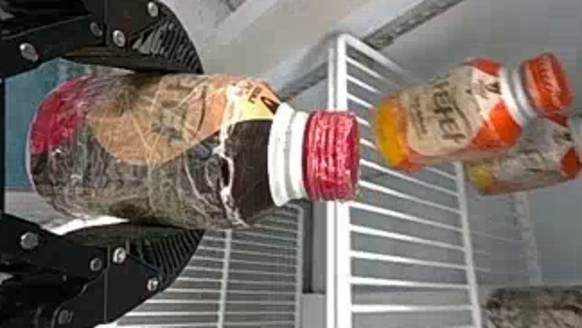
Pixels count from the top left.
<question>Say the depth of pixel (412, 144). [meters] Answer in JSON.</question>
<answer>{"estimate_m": 0.272}</answer>
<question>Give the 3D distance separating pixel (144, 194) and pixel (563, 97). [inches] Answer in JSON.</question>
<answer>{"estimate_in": 9.2}</answer>
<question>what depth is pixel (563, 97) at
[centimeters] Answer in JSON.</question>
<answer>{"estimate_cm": 21.7}</answer>
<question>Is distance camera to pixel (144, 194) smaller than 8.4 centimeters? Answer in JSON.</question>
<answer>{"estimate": false}</answer>
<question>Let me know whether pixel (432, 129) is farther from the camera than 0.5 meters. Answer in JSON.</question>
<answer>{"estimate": false}</answer>
